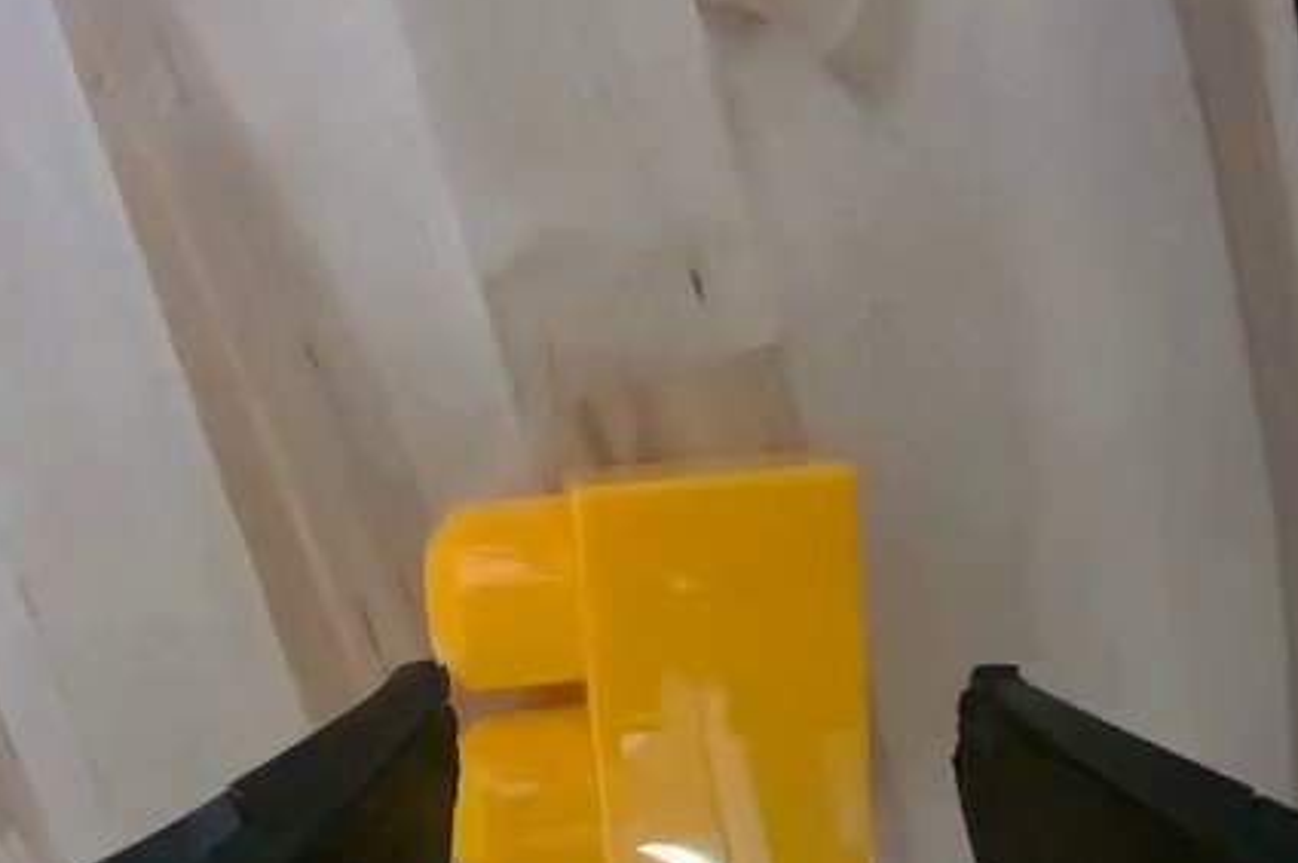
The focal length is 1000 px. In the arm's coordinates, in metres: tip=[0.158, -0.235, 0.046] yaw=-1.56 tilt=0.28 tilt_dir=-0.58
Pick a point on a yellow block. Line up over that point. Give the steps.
Yellow block: pixel (656, 586)
Where the gripper would land: (674, 665)
Offset right in the picture ≈ -0.003 m
Offset up in the picture ≈ 0.011 m
Picture right, in the arm's axes = (cos(yaw), sin(yaw)) = (cos(-1.56), sin(-1.56)) = (0.011, -1.000)
Picture up, in the arm's axes = (-sin(yaw), cos(yaw)) = (1.000, 0.011)
Move = offset right × picture right + offset up × picture up = -0.003 × (0.011, -1.000) + 0.011 × (1.000, 0.011) = (0.011, 0.003) m
Target = tip + move = (0.158, -0.235) + (0.011, 0.003) = (0.169, -0.232) m
Length of the move = √(0.011² + 0.003²) = 0.011 m
Lined up already (within 0.02 m)? 0.011 < 0.02, so yes
